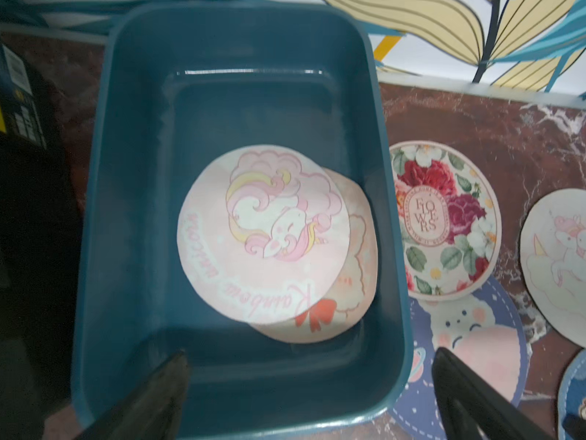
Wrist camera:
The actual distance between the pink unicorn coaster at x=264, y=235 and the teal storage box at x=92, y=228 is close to 0.140 m.
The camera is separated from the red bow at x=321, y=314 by 0.252 m.
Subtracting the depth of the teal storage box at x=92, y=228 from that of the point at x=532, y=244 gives 0.069 m.
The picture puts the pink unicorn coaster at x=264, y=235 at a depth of 0.264 m.
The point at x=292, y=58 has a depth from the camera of 0.290 m.
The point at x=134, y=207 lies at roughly 0.250 m from the camera.
